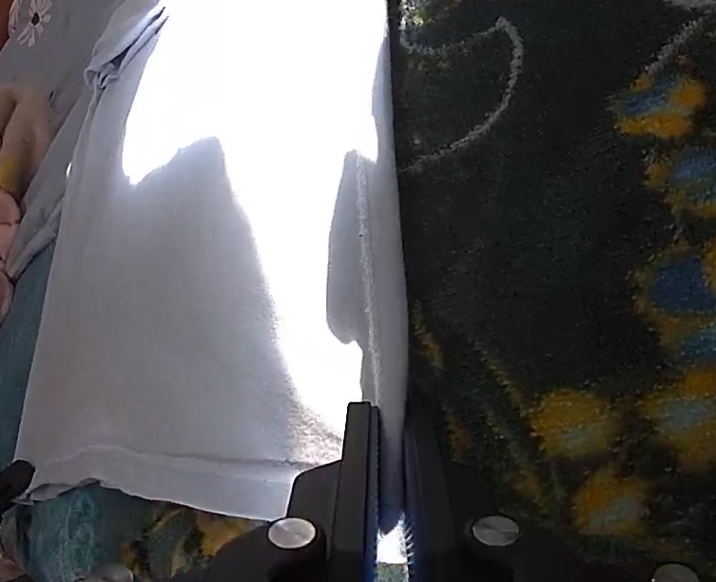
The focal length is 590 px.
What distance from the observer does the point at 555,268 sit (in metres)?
0.111

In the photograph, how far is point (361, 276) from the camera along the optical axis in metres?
0.143

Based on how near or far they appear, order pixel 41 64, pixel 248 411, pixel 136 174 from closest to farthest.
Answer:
pixel 248 411 → pixel 136 174 → pixel 41 64

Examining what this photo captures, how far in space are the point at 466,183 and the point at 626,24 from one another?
5.5 centimetres

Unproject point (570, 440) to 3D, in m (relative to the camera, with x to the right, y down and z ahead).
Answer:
(0.038, 0.027, 0.098)

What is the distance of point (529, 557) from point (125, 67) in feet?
1.480

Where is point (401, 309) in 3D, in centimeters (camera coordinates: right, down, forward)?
(1.0, 0.4, 13.3)

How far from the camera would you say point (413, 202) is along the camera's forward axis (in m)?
0.147

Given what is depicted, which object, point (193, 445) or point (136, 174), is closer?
point (193, 445)

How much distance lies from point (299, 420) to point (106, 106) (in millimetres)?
366

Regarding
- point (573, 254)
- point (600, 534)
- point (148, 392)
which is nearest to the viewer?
point (600, 534)

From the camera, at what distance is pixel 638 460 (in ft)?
0.287

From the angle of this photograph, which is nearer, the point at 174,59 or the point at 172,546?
the point at 172,546

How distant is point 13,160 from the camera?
1.991 feet

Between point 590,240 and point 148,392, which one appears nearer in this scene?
point 590,240

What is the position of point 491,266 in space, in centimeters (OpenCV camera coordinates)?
(2.9, -0.5, 12.3)

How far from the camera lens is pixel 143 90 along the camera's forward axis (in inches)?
13.76

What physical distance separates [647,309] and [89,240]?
327 mm

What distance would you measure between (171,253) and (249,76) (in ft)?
0.266

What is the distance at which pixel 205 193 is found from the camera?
22.2 cm

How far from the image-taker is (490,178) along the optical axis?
131mm

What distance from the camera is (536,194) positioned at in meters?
0.120
